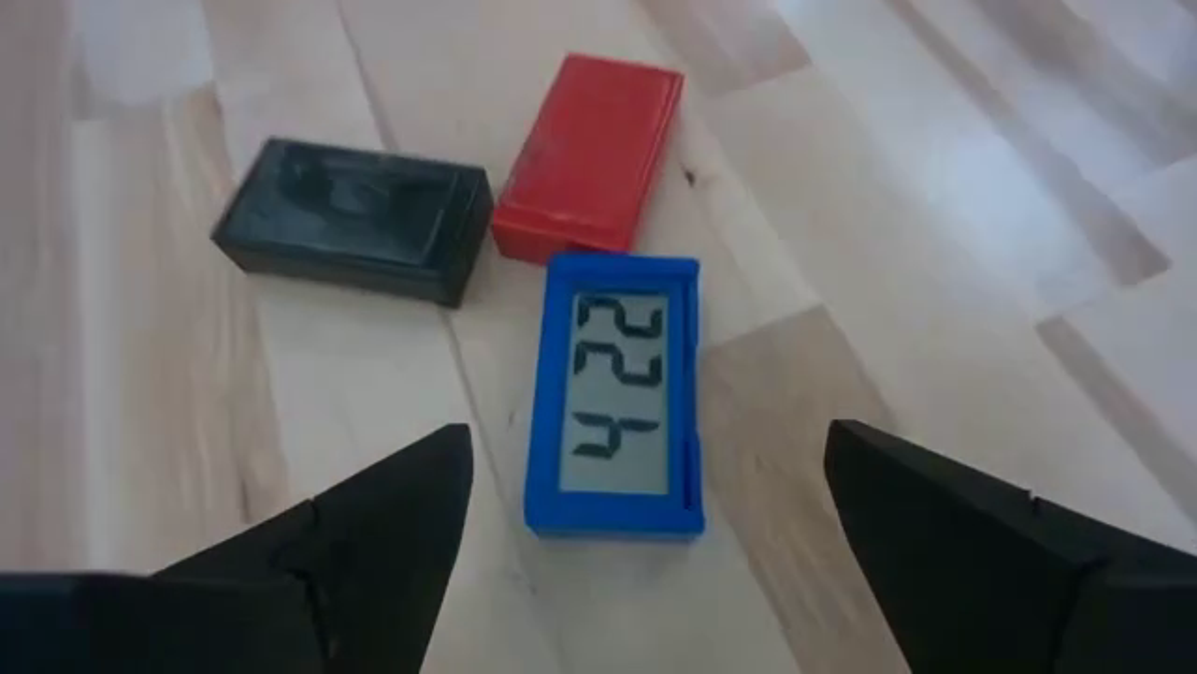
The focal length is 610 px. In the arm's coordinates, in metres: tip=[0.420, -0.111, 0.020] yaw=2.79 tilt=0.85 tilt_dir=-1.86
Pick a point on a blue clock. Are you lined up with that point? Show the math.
Blue clock: at (618, 397)
Where the gripper would land if it went straight down: (657, 474)
Offset right in the picture ~ -0.007 m
Offset up in the picture ~ 0.017 m
Picture right, in the arm's axes = (cos(yaw), sin(yaw)) = (cos(2.79), sin(2.79)) = (-0.939, 0.344)
Picture up, in the arm's axes = (-sin(yaw), cos(yaw)) = (-0.344, -0.939)
Move = offset right * picture right + offset up * picture up = -0.007 * (-0.939, 0.344) + 0.017 * (-0.344, -0.939) = (0.001, -0.018) m
Goal = tip + move = (0.420, -0.111) + (0.001, -0.018) = (0.421, -0.129) m
Distance to move = sqrt(0.001**2 + (-0.018)**2) = 0.018 m
Lined up (within 0.02 m)? 0.018 < 0.02, so yes
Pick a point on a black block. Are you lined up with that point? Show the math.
Black block: at (352, 218)
Where the gripper would land if it went straight down: (657, 474)
Offset right in the picture ~ -0.072 m
Offset up in the picture ~ 0.064 m
Picture right, in the arm's axes = (cos(yaw), sin(yaw)) = (cos(2.79), sin(2.79)) = (-0.939, 0.344)
Picture up, in the arm's axes = (-sin(yaw), cos(yaw)) = (-0.344, -0.939)
Move = offset right * picture right + offset up * picture up = -0.072 * (-0.939, 0.344) + 0.064 * (-0.344, -0.939) = (0.046, -0.085) m
Goal = tip + move = (0.420, -0.111) + (0.046, -0.085) = (0.466, -0.196) m
Distance to move = sqrt(0.046**2 + (-0.085)**2) = 0.097 m
Lined up (within 0.02 m)? 0.097 >= 0.02, so no
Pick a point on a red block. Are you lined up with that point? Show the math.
Red block: at (590, 154)
Where the gripper would land if it went straight down: (657, 474)
Offset right in the picture ~ -0.014 m
Offset up in the picture ~ 0.083 m
Picture right, in the arm's axes = (cos(yaw), sin(yaw)) = (cos(2.79), sin(2.79)) = (-0.939, 0.344)
Picture up, in the arm's axes = (-sin(yaw), cos(yaw)) = (-0.344, -0.939)
Move = offset right * picture right + offset up * picture up = -0.014 * (-0.939, 0.344) + 0.083 * (-0.344, -0.939) = (-0.015, -0.083) m
Goal = tip + move = (0.420, -0.111) + (-0.015, -0.083) = (0.405, -0.194) m
Distance to move = sqrt((-0.015)**2 + (-0.083)**2) = 0.084 m
Lined up (within 0.02 m)? 0.084 >= 0.02, so no
